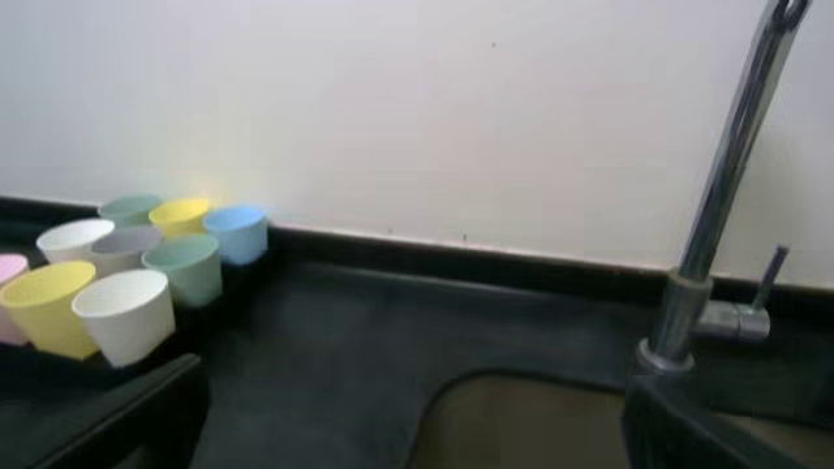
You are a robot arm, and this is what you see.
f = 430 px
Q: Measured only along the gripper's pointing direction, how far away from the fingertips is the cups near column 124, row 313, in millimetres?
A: That'd be 215 mm.
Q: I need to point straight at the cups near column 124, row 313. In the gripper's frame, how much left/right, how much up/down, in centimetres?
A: You'd move 25.7 cm to the left and 15.8 cm down.
